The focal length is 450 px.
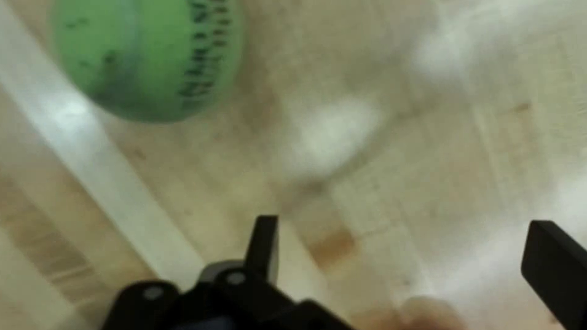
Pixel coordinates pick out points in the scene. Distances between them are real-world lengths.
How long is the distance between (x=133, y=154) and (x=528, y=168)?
20.0cm

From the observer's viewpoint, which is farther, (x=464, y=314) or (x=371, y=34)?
(x=464, y=314)

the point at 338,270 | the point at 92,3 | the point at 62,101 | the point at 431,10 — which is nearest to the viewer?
the point at 92,3

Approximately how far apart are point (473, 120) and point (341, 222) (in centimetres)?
8.5

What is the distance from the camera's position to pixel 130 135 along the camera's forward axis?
0.736 ft

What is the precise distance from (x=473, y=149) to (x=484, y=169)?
0.044 feet

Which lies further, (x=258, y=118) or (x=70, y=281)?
(x=70, y=281)

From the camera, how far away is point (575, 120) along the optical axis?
21.6 centimetres

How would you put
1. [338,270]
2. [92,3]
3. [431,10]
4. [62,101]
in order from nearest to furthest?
[92,3]
[431,10]
[62,101]
[338,270]

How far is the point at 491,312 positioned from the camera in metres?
0.260

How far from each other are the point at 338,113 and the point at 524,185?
0.347 feet

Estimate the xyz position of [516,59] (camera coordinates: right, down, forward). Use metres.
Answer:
(0.103, -0.049, 0.206)

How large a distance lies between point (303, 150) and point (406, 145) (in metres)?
0.052

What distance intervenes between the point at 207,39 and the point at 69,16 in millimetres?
41

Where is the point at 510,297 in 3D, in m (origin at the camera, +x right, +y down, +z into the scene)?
(0.128, 0.078, 0.255)

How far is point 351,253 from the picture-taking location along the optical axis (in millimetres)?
246

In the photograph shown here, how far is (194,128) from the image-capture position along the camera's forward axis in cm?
22.2

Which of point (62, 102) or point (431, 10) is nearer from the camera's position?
point (431, 10)

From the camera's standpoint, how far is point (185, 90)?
0.156 meters

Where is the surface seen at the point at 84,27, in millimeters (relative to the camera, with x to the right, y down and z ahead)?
(-64, -42, 144)

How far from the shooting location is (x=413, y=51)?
20.6cm

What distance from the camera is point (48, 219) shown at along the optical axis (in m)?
0.242

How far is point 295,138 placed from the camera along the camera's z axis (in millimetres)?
223
